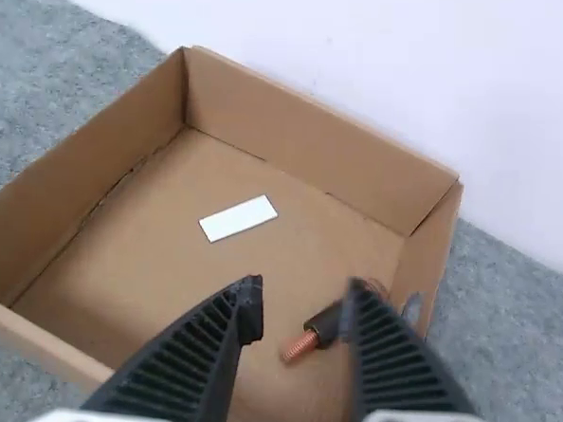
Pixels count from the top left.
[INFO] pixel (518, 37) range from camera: 0.24 meters
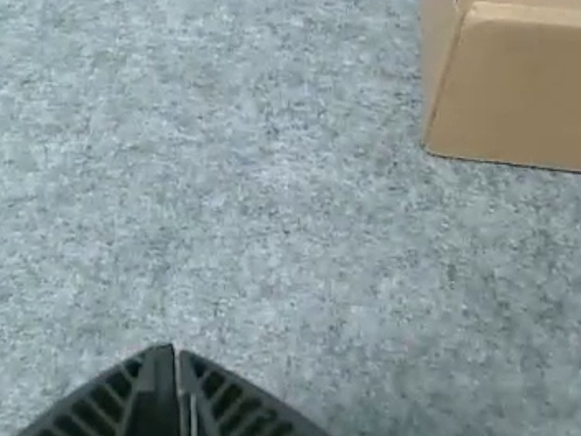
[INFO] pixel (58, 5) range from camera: 0.32 meters
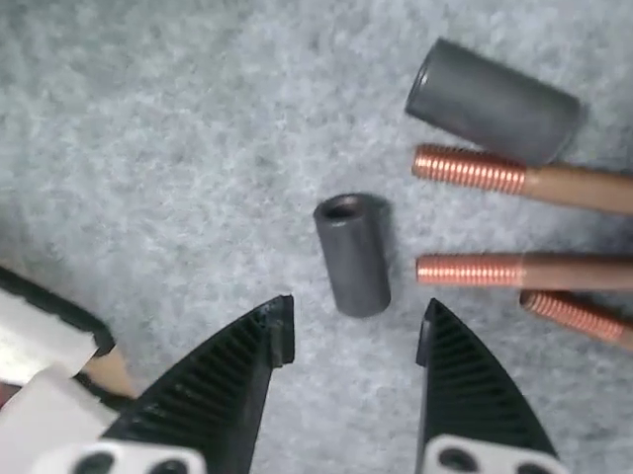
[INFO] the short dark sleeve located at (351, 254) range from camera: 0.13 meters
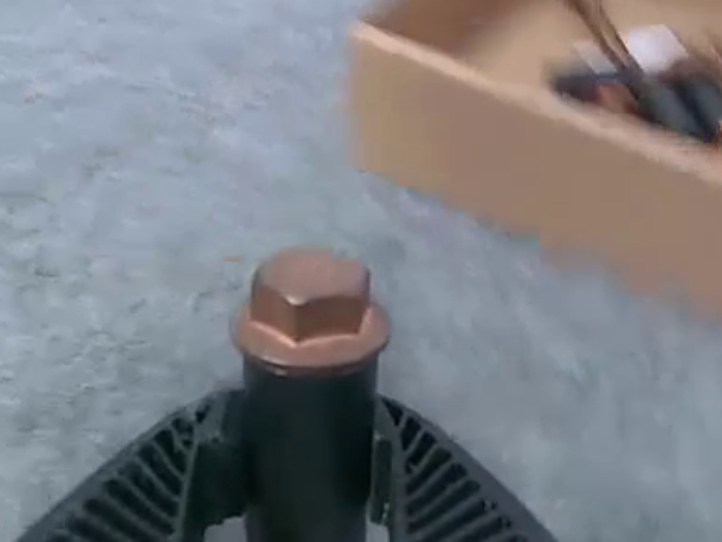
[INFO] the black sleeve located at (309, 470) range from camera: 0.12 meters
